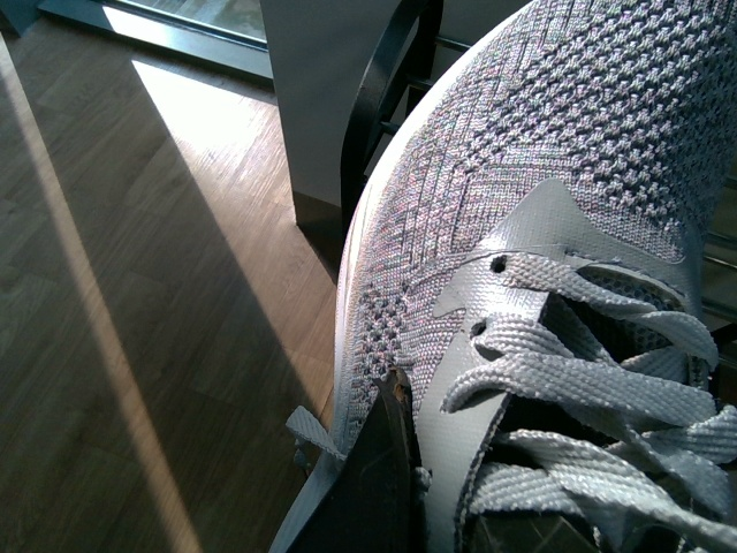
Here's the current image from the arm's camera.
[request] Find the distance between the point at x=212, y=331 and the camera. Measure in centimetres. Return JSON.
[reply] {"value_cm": 73.5}
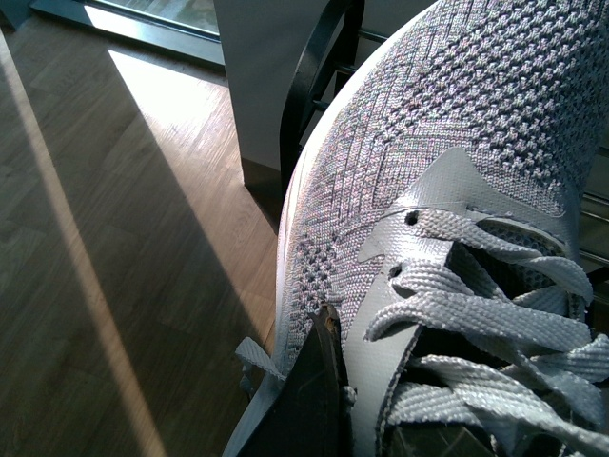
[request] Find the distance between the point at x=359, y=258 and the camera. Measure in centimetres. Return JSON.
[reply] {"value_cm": 9.6}
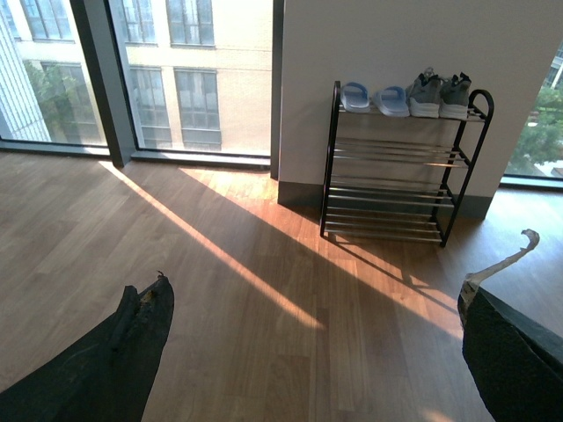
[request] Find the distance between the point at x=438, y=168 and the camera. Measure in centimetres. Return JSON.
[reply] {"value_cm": 138.0}
